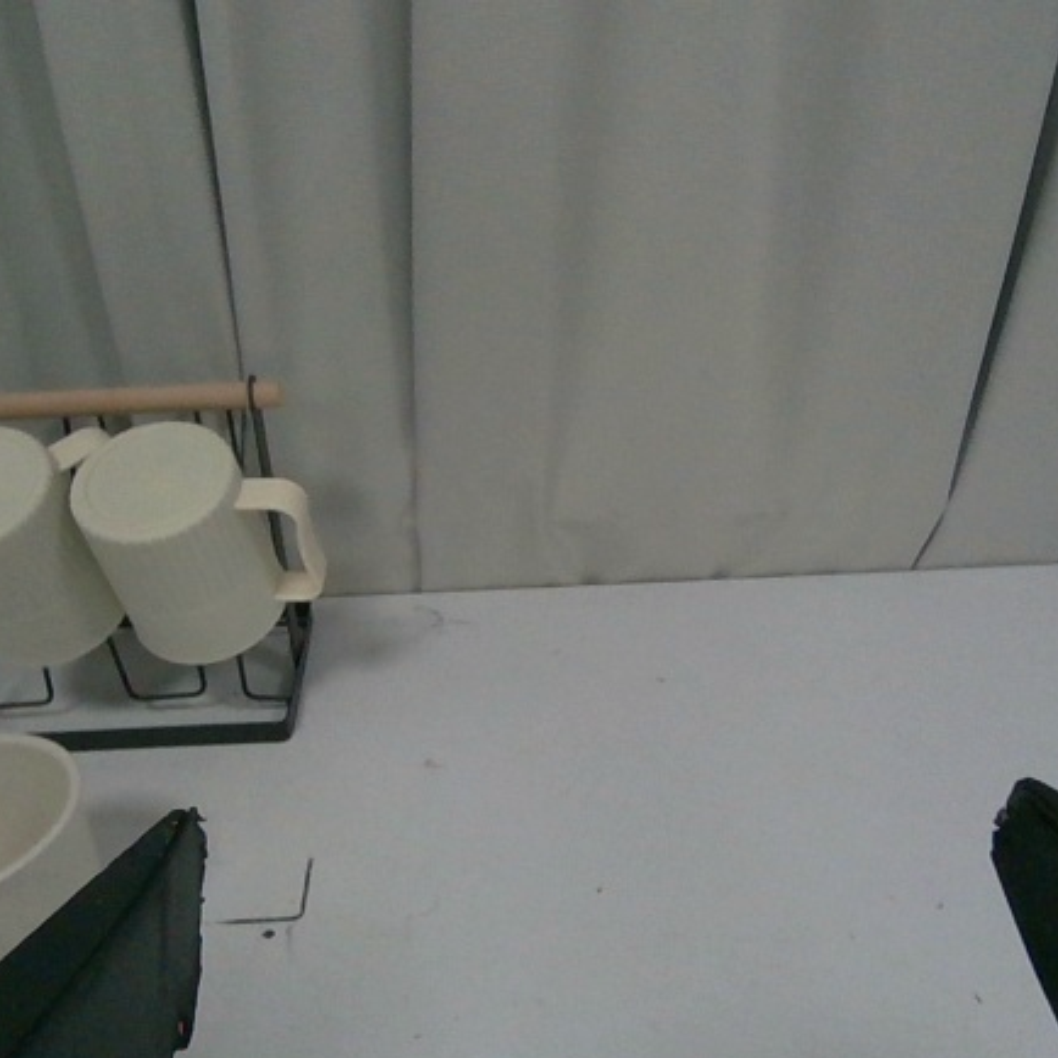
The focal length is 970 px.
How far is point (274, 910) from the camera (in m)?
0.422
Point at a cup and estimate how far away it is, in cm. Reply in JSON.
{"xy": [169, 513], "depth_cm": 42.0}
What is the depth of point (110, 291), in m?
0.502
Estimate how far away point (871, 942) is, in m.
0.397
